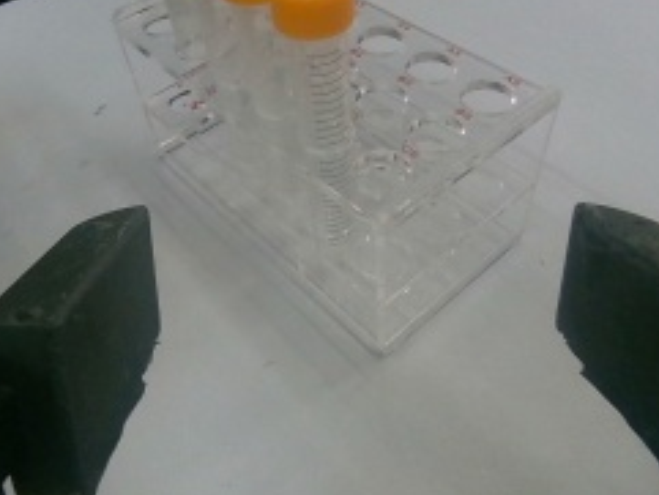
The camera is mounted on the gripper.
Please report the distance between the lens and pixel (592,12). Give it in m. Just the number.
0.344
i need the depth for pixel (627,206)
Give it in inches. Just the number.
9.9
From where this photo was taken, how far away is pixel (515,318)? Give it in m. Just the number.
0.221
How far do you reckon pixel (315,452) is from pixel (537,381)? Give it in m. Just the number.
0.079
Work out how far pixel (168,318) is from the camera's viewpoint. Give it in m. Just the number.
0.230
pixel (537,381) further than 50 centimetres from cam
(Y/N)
N
